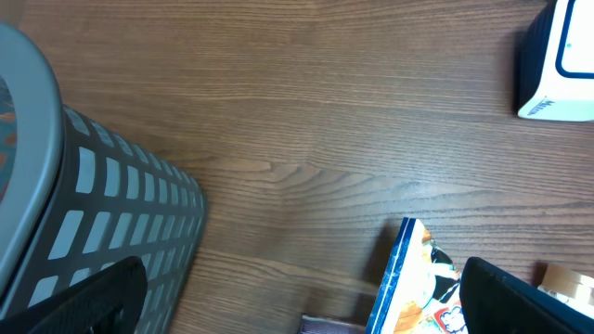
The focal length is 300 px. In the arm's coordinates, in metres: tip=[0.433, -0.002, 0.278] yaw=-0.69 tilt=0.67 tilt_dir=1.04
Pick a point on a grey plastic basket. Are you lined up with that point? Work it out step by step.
Grey plastic basket: pixel (102, 205)
Where the gripper would land if lowered straight down: (325, 242)
Gap right in the picture ≈ -0.130 m
Gap up in the picture ≈ 0.027 m
Picture right, in the arm's axes = (cos(yaw), sin(yaw)) = (cos(-0.69), sin(-0.69)) = (0.771, -0.637)
Picture up, in the arm's axes = (-sin(yaw), cos(yaw)) = (0.637, 0.771)
Move = gap right × picture right + gap up × picture up = -0.130 × (0.771, -0.637) + 0.027 × (0.637, 0.771) = (-0.083, 0.104) m
Target = tip + move = (0.433, -0.002) + (-0.083, 0.104) = (0.350, 0.102) m
Distance to move = √((-0.083)² + 0.104²) = 0.133 m
Lined up (within 0.02 m)? 0.133 ≥ 0.02, so no
